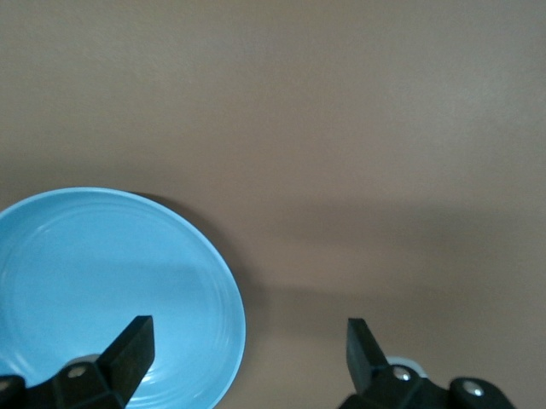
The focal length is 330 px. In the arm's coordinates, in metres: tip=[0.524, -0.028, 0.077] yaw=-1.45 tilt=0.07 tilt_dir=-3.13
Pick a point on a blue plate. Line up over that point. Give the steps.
Blue plate: at (94, 257)
Where the gripper would land: (260, 265)
Error right in the picture ≈ -0.122 m
Error up in the picture ≈ 0.009 m
Picture right, in the arm's axes = (cos(yaw), sin(yaw)) = (cos(-1.45), sin(-1.45)) = (0.121, -0.993)
Picture up, in the arm's axes = (-sin(yaw), cos(yaw)) = (0.993, 0.121)
Move = error right · picture right + error up · picture up = -0.122 · (0.121, -0.993) + 0.009 · (0.993, 0.121) = (-0.006, 0.122) m
Target = tip + move = (0.524, -0.028) + (-0.006, 0.122) = (0.518, 0.094) m
Length of the move = √((-0.006)² + 0.122²) = 0.122 m
Lined up to begin with (within 0.02 m)? 0.122 ≥ 0.02, so no
